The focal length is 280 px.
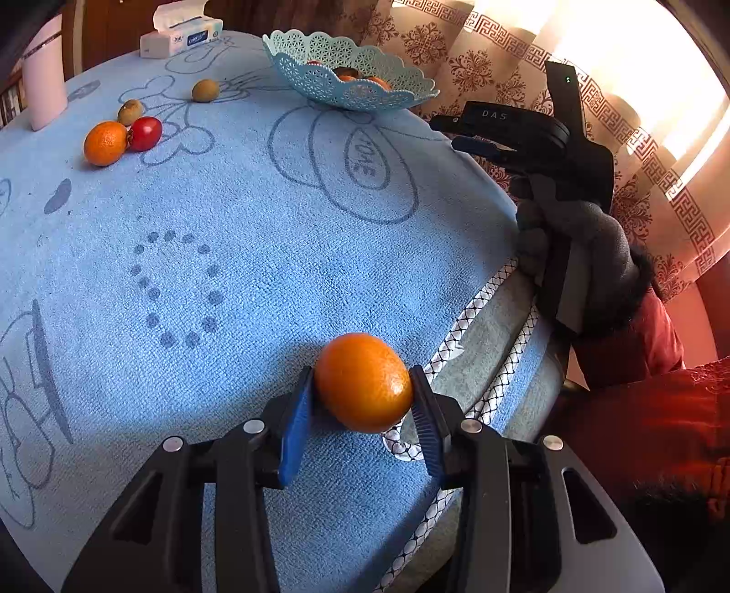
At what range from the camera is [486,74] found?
440 millimetres

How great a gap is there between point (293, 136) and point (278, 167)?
47mm

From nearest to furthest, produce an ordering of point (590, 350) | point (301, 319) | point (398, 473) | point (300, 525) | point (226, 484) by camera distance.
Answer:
point (226, 484), point (300, 525), point (398, 473), point (301, 319), point (590, 350)

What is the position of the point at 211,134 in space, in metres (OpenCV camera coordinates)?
(-0.121, -0.134, 0.172)

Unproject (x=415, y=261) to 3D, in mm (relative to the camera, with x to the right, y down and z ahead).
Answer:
(33, -25, 171)

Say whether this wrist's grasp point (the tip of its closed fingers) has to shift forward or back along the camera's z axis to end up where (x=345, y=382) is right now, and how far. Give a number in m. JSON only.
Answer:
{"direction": "back", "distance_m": 0.031}

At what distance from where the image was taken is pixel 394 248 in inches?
6.78

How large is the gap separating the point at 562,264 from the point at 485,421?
127mm

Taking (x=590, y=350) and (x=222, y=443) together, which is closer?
(x=222, y=443)

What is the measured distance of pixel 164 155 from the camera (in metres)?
0.150

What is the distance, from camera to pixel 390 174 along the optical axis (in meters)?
0.209

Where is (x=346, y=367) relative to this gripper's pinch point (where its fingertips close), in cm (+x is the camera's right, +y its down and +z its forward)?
(-0.6, -1.0, -2.8)

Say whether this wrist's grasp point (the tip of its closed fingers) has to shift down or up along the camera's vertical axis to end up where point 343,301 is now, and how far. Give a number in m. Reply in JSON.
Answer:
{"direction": "up", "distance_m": 0.035}

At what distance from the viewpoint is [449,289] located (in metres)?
0.172

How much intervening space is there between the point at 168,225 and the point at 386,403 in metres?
0.149

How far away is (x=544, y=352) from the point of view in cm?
17.1

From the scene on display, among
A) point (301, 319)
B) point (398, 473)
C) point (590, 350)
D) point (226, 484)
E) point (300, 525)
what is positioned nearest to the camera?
point (226, 484)

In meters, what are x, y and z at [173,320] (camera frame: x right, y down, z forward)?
(-0.087, 0.009, 0.108)

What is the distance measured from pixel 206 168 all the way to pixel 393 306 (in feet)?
0.516

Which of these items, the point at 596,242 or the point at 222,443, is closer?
the point at 222,443

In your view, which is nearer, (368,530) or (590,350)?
(368,530)

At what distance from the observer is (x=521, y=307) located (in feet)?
0.607

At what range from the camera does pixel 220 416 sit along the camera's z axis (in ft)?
0.323

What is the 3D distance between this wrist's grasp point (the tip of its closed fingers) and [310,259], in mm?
66

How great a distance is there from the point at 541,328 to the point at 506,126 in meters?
0.152

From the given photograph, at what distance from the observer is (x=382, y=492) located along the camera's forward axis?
0.101 m

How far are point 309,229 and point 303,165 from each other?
65 mm
